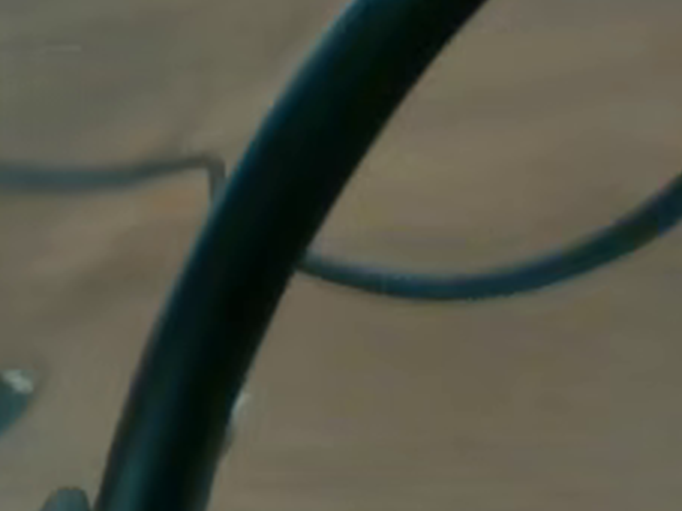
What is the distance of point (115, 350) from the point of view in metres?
0.383

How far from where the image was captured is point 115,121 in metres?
0.408

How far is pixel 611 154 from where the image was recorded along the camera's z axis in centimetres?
35.5

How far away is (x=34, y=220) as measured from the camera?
1.334 ft

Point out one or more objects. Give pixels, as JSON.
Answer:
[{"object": "cable", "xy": [374, 163]}]

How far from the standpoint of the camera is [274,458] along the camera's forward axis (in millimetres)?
357

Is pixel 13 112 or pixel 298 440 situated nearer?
pixel 298 440

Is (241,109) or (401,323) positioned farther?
(241,109)

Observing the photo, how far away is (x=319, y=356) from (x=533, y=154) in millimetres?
103

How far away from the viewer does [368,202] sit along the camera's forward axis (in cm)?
37.2

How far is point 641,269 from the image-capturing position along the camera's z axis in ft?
1.128

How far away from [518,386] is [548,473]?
0.093ft

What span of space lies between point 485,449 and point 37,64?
250mm

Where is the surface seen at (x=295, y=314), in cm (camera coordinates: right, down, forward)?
(-1.8, 2.1, 36.8)

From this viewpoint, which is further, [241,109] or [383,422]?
[241,109]

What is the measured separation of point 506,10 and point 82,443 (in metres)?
0.230

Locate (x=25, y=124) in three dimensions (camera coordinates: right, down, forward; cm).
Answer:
(-14.1, -5.9, 42.0)

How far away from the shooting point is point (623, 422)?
334mm
